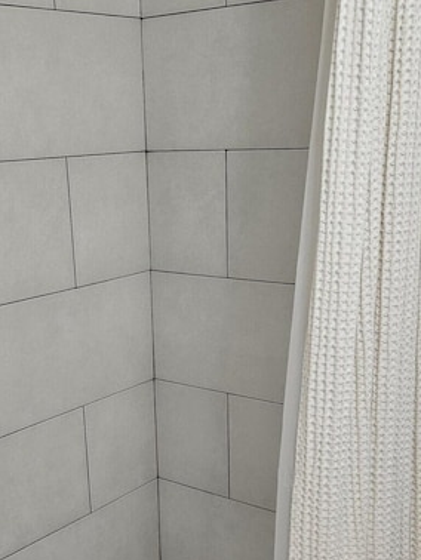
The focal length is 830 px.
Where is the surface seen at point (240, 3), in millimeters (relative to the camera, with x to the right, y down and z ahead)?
(62, -573, 1878)

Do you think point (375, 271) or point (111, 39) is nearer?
point (375, 271)

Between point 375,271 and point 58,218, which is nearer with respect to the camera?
point 375,271

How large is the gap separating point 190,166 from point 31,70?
0.43 metres

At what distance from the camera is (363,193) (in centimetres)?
141

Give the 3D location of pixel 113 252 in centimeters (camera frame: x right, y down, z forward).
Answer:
(-23, -6, 202)

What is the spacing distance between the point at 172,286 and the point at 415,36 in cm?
89

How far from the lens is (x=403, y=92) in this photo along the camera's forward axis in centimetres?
144

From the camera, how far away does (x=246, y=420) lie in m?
2.02

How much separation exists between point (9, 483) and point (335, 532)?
2.47 ft

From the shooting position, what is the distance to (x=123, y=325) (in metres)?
2.07

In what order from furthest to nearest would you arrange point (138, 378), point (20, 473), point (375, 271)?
point (138, 378), point (20, 473), point (375, 271)

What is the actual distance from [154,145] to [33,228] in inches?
16.6

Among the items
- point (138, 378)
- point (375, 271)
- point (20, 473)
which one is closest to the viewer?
point (375, 271)

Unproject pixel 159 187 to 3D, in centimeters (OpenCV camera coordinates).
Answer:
(-13, -22, 208)

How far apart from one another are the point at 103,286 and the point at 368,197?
783 millimetres

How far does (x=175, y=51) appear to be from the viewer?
2.00m

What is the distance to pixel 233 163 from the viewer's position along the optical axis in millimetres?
1942

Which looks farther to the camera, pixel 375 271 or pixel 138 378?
pixel 138 378

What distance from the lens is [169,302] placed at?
2.12 meters

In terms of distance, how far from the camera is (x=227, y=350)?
203 centimetres

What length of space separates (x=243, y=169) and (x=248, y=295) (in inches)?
11.2

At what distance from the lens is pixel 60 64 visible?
6.06 ft
